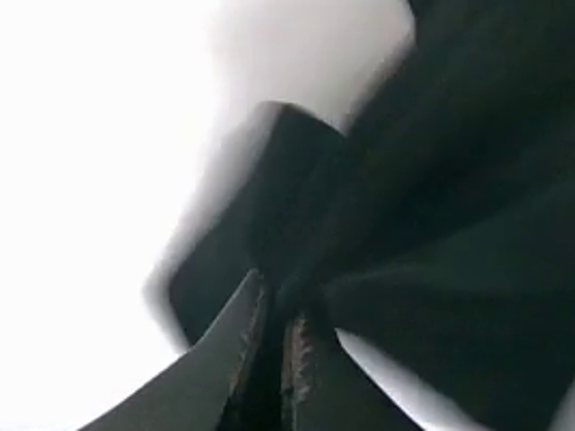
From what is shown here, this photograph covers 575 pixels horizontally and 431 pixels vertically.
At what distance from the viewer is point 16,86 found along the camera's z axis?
0.28m

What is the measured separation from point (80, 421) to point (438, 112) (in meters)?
0.16

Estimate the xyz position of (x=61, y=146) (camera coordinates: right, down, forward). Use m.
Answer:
(-0.075, -0.023, 0.280)

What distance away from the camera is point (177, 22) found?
0.911 feet

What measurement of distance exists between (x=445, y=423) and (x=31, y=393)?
0.467 feet

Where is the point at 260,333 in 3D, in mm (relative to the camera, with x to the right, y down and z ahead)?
(-3, 16, 114)

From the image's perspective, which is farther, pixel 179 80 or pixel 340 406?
pixel 179 80

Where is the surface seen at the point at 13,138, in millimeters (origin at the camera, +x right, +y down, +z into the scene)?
(-90, -26, 279)

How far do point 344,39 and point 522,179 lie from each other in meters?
0.07

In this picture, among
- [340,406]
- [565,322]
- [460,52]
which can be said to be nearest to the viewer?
[340,406]

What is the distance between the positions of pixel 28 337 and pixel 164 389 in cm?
20.9

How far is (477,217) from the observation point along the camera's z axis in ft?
0.89

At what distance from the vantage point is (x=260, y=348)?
109 millimetres

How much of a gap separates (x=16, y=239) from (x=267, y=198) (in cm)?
8.5

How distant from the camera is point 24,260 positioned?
28.5cm

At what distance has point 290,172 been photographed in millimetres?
279

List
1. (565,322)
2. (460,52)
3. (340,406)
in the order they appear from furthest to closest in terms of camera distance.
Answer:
(565,322) > (460,52) > (340,406)

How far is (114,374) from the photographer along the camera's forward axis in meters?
0.29

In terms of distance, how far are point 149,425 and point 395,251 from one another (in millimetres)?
190

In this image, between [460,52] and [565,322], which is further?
[565,322]

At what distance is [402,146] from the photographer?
25.8 cm

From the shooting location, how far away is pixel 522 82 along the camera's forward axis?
0.835 feet
